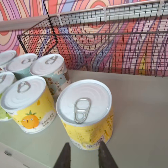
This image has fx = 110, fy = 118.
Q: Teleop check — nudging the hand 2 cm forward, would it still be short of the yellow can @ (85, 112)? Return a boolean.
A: true
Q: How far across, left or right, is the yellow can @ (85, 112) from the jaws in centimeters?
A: 0.4 cm right or so.
